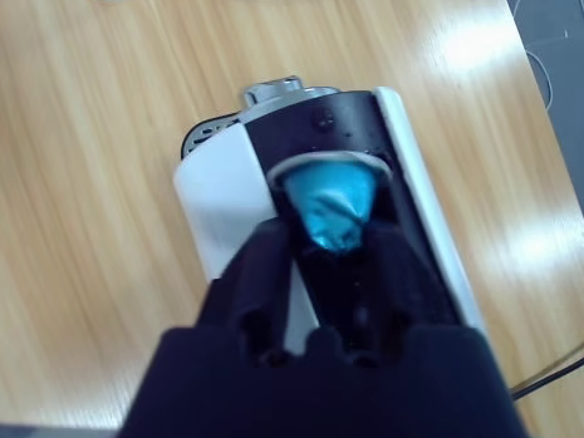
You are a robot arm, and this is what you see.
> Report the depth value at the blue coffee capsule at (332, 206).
The camera is 106 millimeters from the blue coffee capsule at (332, 206).
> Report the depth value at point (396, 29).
The camera is 392 millimeters from point (396, 29).
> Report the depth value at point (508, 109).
The camera is 409 millimeters from point (508, 109).
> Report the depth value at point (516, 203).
The camera is 396 millimeters from point (516, 203).
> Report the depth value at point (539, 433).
The camera is 365 millimeters from point (539, 433).
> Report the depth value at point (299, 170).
The camera is 116 millimeters from point (299, 170).
